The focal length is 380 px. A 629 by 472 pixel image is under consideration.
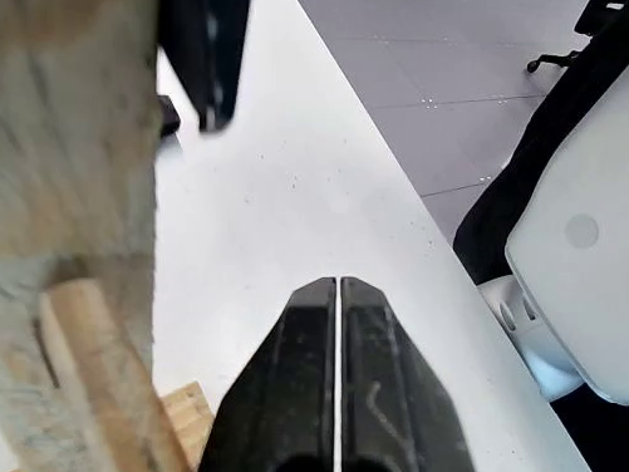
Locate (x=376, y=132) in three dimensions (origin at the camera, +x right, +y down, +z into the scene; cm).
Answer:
(5.8, -9.6, 35.6)

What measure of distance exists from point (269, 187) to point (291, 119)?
0.080 meters

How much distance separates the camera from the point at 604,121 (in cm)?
20.2

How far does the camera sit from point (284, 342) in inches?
2.72

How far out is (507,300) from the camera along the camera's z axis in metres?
0.293

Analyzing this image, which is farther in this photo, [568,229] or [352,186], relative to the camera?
[352,186]

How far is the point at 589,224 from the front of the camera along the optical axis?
0.207m

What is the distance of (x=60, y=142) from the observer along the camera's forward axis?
2.54 inches

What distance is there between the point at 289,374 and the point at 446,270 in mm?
259

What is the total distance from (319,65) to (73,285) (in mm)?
365

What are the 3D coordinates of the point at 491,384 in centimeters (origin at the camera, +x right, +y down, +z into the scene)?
(12.5, 10.5, 26.0)

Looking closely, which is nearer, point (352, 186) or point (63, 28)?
point (63, 28)

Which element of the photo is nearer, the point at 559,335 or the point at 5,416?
the point at 5,416

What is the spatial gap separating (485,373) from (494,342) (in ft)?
0.091

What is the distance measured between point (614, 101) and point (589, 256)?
84 millimetres

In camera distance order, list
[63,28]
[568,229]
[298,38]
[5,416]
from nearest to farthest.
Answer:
1. [63,28]
2. [5,416]
3. [568,229]
4. [298,38]

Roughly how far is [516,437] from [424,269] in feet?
0.418

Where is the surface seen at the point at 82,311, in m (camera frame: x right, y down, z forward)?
(-0.044, 0.014, 0.073)

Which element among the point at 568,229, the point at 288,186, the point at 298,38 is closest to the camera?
the point at 568,229

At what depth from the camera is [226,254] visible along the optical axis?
0.839ft

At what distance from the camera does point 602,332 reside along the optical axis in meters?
0.207

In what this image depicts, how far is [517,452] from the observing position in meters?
0.238

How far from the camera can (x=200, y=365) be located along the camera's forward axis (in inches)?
8.37
